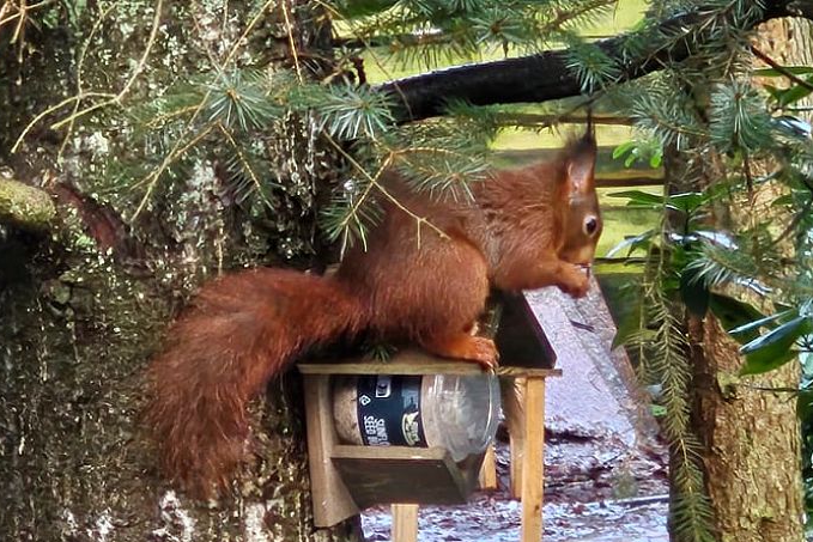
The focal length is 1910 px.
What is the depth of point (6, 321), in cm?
131.2
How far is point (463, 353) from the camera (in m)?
1.347
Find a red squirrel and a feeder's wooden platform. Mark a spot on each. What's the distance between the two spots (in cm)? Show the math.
Red squirrel: at (371, 300), depth ≈ 133.2 cm
Feeder's wooden platform: at (416, 365), depth ≈ 131.9 cm
Offset across the image ≈ 5.4 cm
Depth offset = 133.2 − 131.9 = 1.3 cm
Total distance = √(offset across the image² + depth offset²) = √(5.4² + 1.3²) = 5.6 cm
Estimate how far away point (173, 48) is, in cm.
130.3
